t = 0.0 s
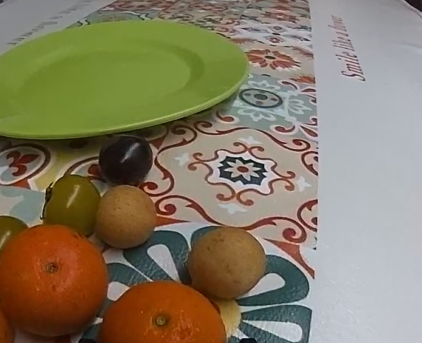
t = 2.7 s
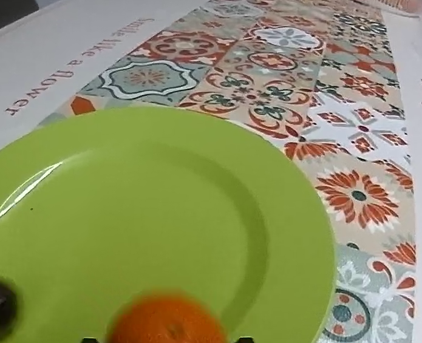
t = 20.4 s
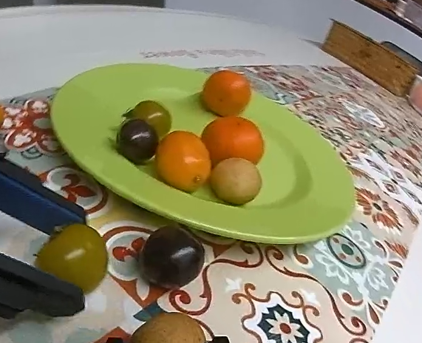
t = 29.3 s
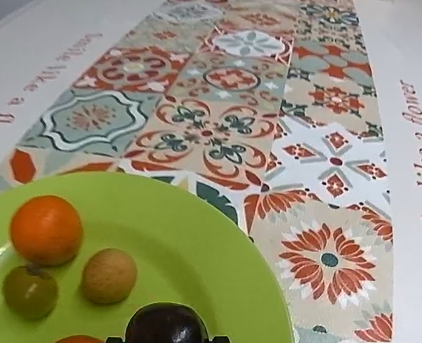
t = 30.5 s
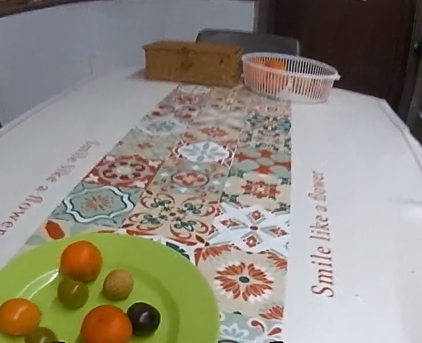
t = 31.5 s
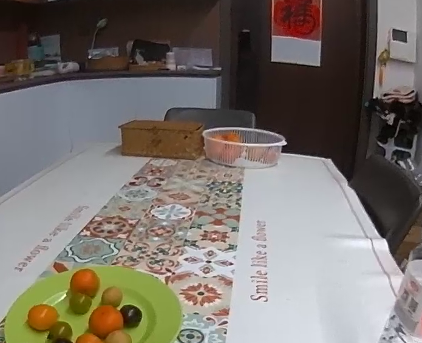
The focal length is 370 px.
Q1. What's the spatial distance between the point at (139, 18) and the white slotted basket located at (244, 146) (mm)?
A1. Around 1598 mm.

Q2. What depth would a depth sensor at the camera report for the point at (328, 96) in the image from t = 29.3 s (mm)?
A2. Around 344 mm.

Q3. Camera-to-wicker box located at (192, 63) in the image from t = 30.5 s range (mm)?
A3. Around 993 mm.

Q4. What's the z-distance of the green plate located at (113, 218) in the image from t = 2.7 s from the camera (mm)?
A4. Around 206 mm.

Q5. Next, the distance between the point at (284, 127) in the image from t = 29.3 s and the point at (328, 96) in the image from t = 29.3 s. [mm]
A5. Around 77 mm.

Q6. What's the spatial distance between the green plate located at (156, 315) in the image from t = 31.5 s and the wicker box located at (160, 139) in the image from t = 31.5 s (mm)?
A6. Around 812 mm.

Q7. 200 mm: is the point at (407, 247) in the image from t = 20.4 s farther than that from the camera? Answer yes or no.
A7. Yes.

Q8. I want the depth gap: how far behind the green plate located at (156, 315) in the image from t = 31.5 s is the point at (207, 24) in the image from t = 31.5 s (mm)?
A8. Around 1818 mm.

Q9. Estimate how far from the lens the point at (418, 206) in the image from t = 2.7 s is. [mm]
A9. Around 236 mm.

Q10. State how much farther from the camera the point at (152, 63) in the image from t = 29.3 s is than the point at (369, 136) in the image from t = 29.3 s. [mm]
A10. Around 81 mm.

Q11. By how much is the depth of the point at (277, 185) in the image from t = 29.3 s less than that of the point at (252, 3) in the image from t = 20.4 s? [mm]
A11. 1537 mm.

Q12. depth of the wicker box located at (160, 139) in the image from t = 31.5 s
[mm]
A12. Around 1190 mm.

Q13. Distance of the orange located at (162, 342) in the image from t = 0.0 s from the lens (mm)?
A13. Around 95 mm.

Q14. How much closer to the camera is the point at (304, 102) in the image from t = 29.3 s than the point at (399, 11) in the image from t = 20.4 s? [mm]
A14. 1431 mm.

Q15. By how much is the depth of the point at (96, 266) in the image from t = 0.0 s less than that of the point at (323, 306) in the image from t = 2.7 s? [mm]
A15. 29 mm.

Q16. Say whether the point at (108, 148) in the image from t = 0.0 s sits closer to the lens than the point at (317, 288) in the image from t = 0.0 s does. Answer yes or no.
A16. No.

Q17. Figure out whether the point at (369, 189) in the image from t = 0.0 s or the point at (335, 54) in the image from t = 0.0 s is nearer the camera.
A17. The point at (369, 189) in the image from t = 0.0 s.

